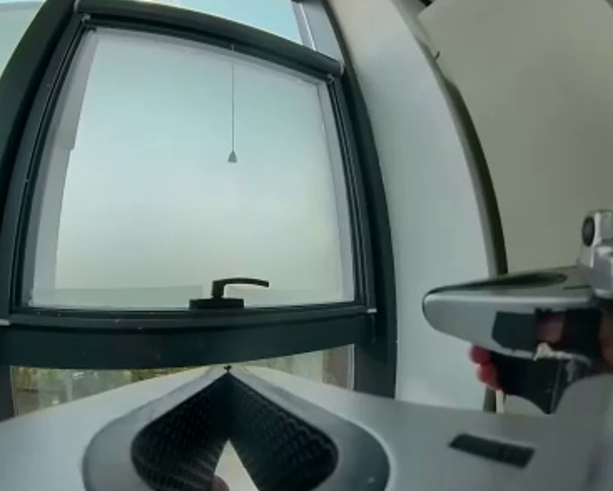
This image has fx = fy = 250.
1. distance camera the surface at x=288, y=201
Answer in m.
The surface at x=288, y=201 sits about 0.68 m away.
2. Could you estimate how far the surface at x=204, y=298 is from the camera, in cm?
It's roughly 50 cm from the lens.
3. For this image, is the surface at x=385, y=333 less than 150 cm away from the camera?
Yes.
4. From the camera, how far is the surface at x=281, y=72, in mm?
Maybe 768 mm.
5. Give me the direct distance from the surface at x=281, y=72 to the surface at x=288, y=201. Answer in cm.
Close to 47 cm.
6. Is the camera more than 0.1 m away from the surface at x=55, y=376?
Yes.
